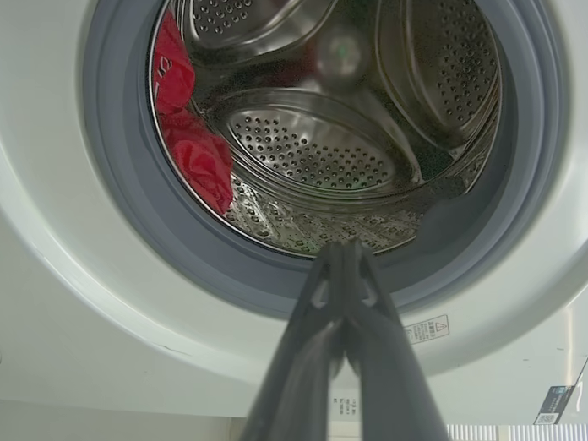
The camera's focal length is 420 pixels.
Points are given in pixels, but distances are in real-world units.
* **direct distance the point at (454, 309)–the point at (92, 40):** 0.354 m
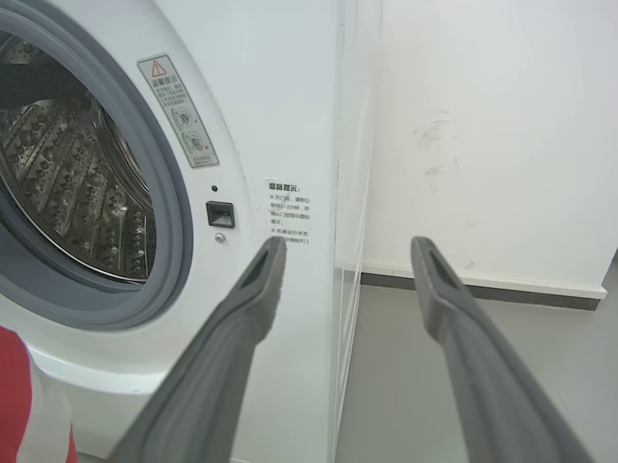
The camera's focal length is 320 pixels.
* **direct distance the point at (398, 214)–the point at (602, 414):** 0.621 m
